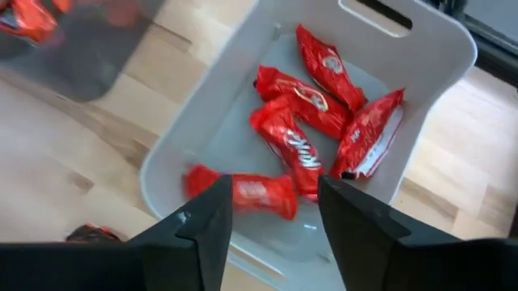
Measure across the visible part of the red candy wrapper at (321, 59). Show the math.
Actual size ≈ 8.8 cm
Endpoints: (299, 24), (354, 111)
Size in the image = sqrt((354 - 299)^2 + (111 - 24)^2) = 103 px
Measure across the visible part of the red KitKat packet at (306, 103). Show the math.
Actual size ≈ 8.1 cm
Endpoints: (257, 77), (345, 125)
Size in the image = sqrt((345 - 257)^2 + (125 - 77)^2) = 100 px
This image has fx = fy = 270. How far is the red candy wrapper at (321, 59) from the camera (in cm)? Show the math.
Depth = focal length * actual size / size in the image = 270 * 8.8 / 103 = 23.1 cm
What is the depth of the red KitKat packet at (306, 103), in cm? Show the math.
Depth = focal length * actual size / size in the image = 270 * 8.1 / 100 = 21.9 cm
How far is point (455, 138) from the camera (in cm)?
24.0
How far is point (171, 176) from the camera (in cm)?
16.5
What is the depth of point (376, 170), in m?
0.196
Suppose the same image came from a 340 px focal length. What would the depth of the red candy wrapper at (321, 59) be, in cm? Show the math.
Depth = focal length * actual size / size in the image = 340 * 8.8 / 103 = 29.0 cm
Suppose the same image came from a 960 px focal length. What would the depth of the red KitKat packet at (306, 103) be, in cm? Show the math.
Depth = focal length * actual size / size in the image = 960 * 8.1 / 100 = 77.8 cm
